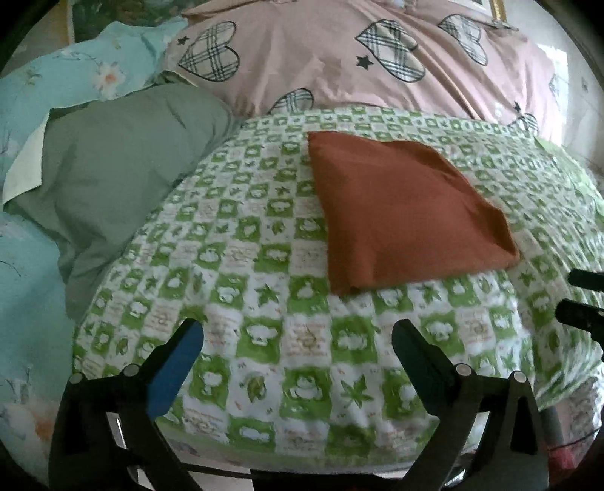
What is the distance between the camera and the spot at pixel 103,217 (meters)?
about 0.267 meters
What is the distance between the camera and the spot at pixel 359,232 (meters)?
about 0.220 meters
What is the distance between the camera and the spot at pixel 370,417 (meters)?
about 0.138 meters
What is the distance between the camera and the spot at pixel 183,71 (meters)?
about 0.466 meters
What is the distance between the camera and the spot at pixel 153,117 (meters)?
about 0.346 meters
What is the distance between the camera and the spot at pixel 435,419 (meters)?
about 0.124 meters
